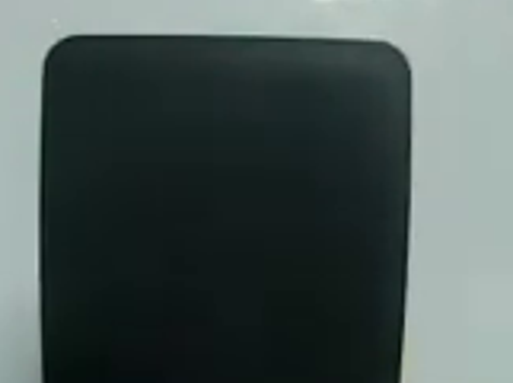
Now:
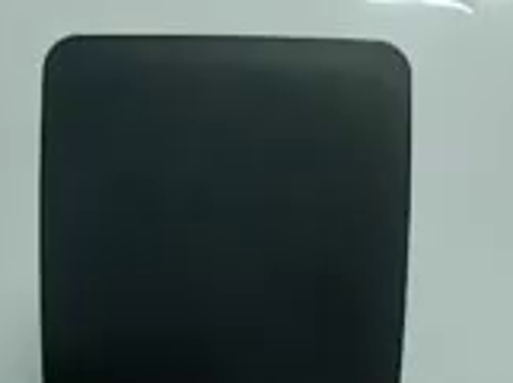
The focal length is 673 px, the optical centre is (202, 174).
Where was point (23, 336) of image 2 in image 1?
out of view
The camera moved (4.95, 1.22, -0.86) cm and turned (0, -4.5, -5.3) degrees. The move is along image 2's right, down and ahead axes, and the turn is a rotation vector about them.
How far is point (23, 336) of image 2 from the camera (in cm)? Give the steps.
Same point in image 1: out of view, so can't triangulate
Depth ≈ 23.1 cm
